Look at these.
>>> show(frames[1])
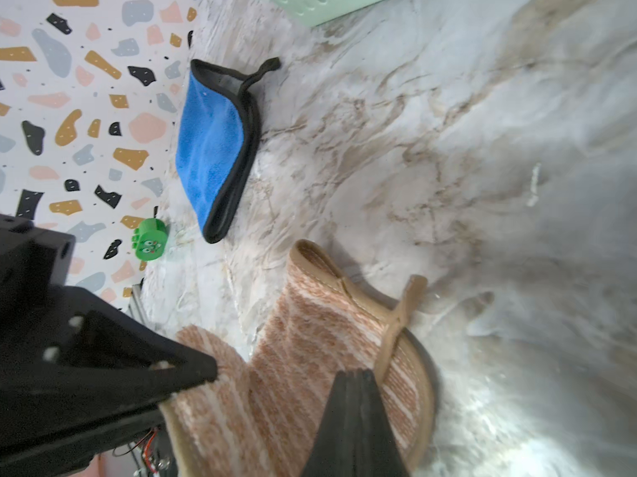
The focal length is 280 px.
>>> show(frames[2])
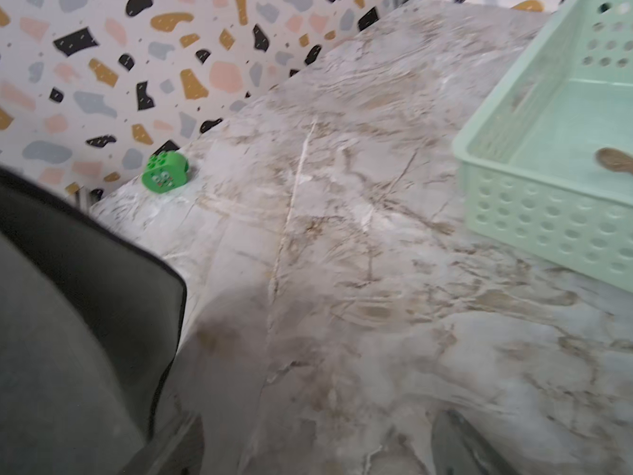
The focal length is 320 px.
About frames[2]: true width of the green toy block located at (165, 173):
6.8 cm.
